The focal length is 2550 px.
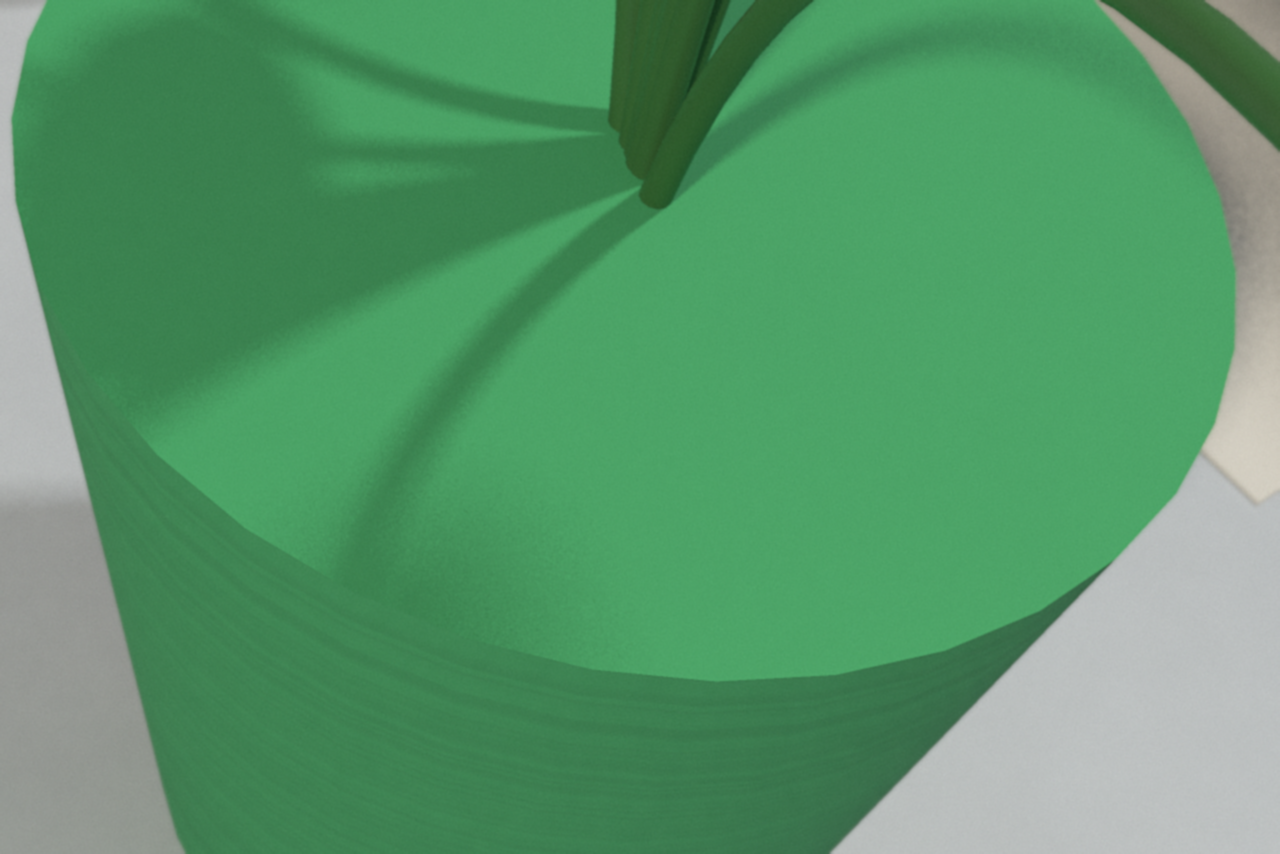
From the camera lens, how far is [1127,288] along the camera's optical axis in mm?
298

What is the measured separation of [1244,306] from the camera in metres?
0.48

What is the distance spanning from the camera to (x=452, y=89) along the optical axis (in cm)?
29.7

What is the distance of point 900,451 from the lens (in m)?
0.28

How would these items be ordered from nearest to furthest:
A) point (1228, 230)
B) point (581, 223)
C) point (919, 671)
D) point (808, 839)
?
point (919, 671) < point (581, 223) < point (808, 839) < point (1228, 230)

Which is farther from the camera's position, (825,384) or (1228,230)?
(1228,230)

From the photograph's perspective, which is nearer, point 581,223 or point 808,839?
point 581,223

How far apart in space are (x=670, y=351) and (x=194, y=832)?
4.62 inches

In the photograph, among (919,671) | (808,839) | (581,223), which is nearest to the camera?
(919,671)

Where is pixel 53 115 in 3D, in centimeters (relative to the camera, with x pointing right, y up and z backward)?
(-6.5, 3.5, -28.3)

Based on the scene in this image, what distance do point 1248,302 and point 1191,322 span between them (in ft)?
0.65

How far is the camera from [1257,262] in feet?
1.62

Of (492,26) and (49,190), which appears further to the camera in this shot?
(492,26)

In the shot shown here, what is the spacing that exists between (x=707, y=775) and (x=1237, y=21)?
0.31 metres

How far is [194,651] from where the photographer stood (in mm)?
292

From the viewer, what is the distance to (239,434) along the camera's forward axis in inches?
10.23

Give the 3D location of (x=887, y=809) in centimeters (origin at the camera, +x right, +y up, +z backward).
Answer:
(3.9, -6.0, -40.0)

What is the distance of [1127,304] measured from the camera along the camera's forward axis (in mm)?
296

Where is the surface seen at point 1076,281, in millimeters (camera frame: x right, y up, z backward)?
(51, 17, -297)

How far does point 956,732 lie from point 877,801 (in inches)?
3.61

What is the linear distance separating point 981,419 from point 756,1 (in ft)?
0.19

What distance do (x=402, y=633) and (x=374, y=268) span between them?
45 mm

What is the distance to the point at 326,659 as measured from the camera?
26.7 centimetres
